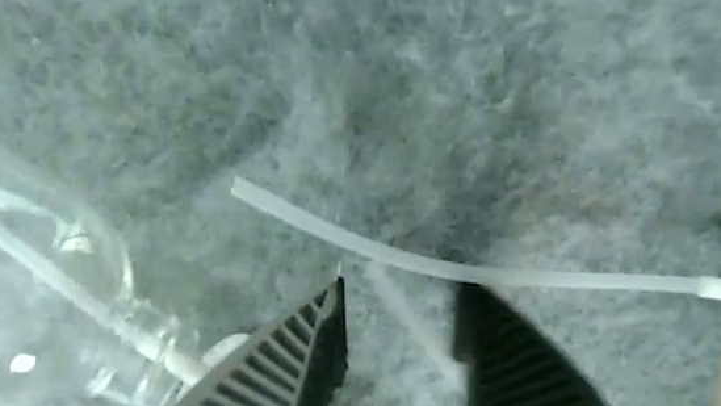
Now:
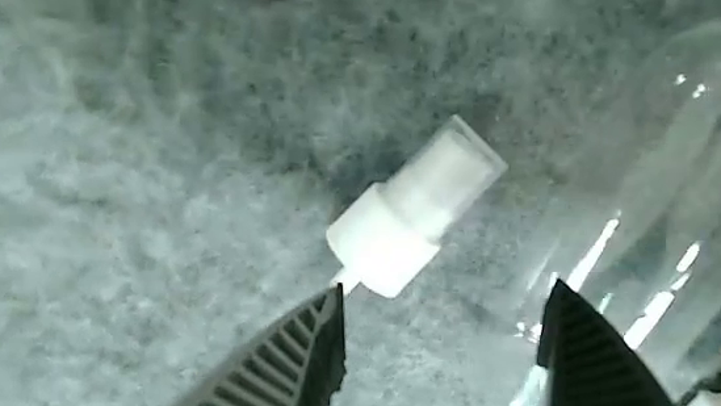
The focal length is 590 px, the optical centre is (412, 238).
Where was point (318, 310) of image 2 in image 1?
on the gripper
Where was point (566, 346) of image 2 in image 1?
on the gripper
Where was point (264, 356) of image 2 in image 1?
on the gripper
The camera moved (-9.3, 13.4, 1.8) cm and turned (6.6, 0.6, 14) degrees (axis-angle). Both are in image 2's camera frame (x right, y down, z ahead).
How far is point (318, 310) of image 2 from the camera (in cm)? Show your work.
Same point in image 1: it moves with the camera, so can't triangulate
Depth ≈ 12.5 cm
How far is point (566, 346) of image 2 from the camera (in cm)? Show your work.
Same point in image 1: it moves with the camera, so can't triangulate
Depth ≈ 10.8 cm
